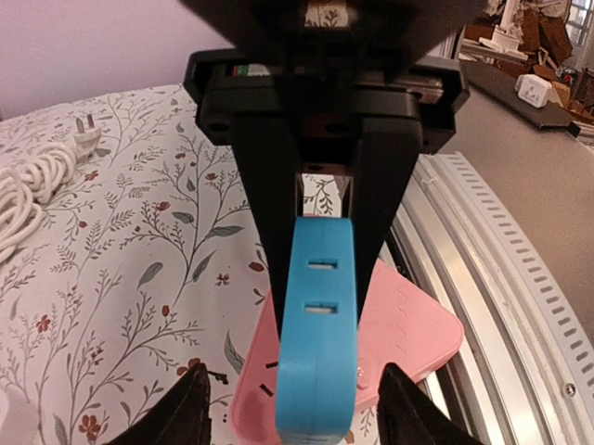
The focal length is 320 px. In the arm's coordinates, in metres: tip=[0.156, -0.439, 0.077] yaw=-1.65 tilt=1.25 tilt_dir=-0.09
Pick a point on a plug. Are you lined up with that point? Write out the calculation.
Plug: pixel (87, 139)
Spot straight below the gripper: (294, 381)
Gap right in the image ≈ -0.235 m
Gap up in the image ≈ 0.248 m
Image right, in the arm's axes = (cos(yaw), sin(yaw)) = (cos(-1.65), sin(-1.65)) = (-0.079, -0.997)
Image up, in the arm's axes = (-sin(yaw), cos(yaw)) = (0.997, -0.079)
Move = gap right * image right + gap up * image up = -0.235 * (-0.079, -0.997) + 0.248 * (0.997, -0.079) = (0.266, 0.215) m
New position = tip + move = (0.156, -0.439) + (0.266, 0.215) = (0.422, -0.224) m
Distance to move = sqrt(0.266^2 + 0.215^2) = 0.342 m
Lined up (within 0.02 m)? 0.342 >= 0.02, so no
